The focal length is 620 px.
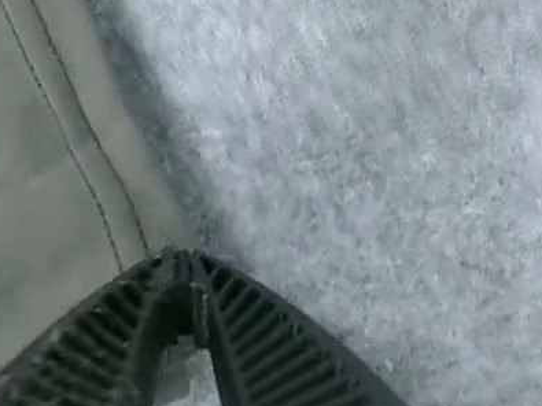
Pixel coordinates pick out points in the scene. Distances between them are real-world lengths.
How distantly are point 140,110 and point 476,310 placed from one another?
0.107 metres

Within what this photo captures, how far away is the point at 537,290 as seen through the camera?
181 mm

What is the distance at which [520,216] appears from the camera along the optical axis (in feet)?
0.601

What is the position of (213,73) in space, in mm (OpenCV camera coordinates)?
(-16, -35, 168)

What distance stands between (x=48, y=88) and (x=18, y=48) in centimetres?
1.3

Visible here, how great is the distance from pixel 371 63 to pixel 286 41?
2.6 centimetres

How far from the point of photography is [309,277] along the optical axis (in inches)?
6.61

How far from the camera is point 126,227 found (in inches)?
5.92

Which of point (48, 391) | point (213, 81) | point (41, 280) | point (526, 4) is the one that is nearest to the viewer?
point (48, 391)

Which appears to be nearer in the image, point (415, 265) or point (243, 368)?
point (243, 368)

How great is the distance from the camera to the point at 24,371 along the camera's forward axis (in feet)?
0.305

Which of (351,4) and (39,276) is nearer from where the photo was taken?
(39,276)

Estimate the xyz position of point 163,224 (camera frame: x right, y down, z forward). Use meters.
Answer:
(-0.027, 0.005, 0.158)

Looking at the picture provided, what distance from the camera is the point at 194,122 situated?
166 mm

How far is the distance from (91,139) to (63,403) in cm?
8.5

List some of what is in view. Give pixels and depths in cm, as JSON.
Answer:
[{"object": "stitched hem", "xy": [87, 139], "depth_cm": 15.8}]

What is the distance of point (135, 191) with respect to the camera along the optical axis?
158mm

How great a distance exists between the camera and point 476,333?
0.577 feet
